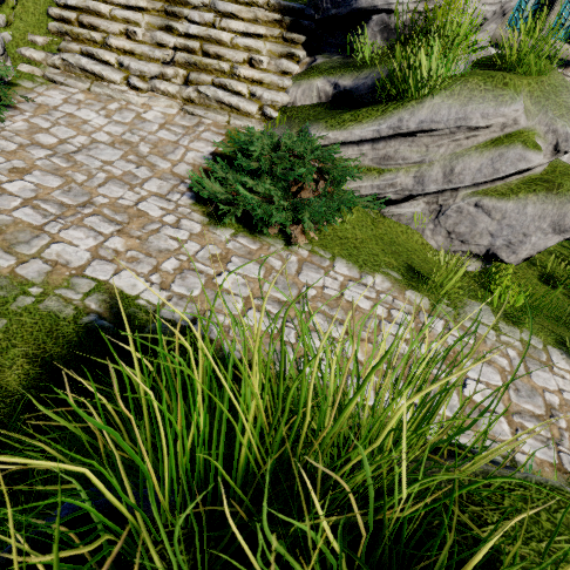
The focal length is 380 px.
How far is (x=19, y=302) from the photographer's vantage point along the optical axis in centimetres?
311

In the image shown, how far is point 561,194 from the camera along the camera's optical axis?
5701 millimetres

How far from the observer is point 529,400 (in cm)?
399

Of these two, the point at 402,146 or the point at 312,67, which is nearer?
the point at 402,146

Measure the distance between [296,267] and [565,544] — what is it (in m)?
3.62

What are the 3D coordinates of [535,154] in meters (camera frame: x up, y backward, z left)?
(1.74, -5.32, -3.32)

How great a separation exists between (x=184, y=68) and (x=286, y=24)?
2189mm

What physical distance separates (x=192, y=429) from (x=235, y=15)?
8480 mm

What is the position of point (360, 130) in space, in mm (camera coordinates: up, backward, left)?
(2133, -5372, -1027)

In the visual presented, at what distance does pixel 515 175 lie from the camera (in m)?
5.81

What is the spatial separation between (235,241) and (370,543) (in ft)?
12.7

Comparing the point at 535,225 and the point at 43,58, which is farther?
the point at 43,58

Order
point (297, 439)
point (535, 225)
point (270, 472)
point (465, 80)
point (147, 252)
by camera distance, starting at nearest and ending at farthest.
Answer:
point (270, 472) < point (297, 439) < point (147, 252) < point (465, 80) < point (535, 225)

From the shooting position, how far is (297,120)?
616 cm

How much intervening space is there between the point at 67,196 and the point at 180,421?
13.8ft

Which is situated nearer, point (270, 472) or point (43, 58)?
point (270, 472)

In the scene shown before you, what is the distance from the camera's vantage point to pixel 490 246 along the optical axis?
19.9 ft

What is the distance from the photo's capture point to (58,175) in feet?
15.3

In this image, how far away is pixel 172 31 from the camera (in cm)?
709

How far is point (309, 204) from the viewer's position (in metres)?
4.79

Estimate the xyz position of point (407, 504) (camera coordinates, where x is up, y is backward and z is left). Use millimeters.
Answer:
(-594, -1016, -326)

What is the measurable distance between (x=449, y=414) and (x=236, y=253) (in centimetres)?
278

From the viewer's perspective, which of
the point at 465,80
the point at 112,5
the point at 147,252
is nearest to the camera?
the point at 147,252
